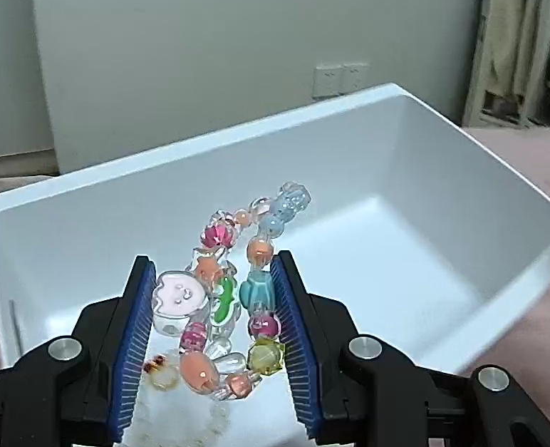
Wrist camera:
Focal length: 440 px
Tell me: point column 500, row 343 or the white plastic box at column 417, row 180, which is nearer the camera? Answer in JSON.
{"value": "point column 500, row 343"}
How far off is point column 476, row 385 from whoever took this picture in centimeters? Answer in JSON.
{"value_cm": 7.4}
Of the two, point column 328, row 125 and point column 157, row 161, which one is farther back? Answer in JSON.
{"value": "point column 328, row 125"}
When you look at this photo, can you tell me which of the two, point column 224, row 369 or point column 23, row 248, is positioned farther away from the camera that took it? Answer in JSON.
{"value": "point column 23, row 248"}
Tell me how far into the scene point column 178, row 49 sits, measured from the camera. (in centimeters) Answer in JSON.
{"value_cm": 79.7}
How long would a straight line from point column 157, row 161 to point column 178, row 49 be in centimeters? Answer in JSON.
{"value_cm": 65.8}
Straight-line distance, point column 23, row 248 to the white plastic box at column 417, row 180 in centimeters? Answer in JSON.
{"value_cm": 27.3}
